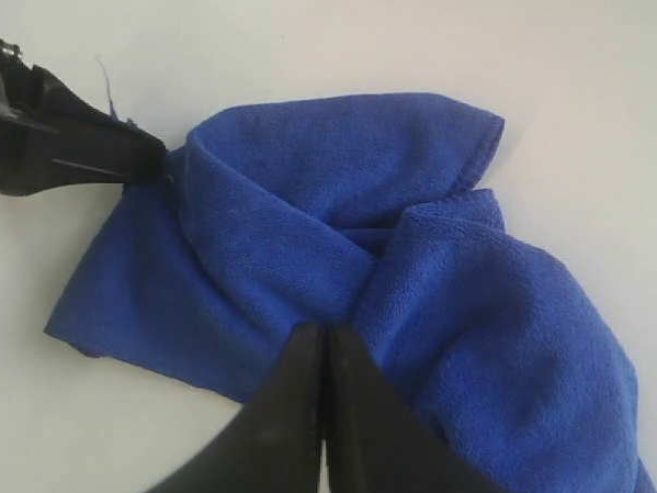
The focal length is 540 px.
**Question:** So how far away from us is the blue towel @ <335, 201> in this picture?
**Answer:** approximately 26.7 cm

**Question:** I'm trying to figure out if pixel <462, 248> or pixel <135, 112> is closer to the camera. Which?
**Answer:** pixel <462, 248>

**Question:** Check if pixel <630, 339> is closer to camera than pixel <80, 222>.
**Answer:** yes

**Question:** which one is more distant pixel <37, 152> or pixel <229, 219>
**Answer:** pixel <229, 219>

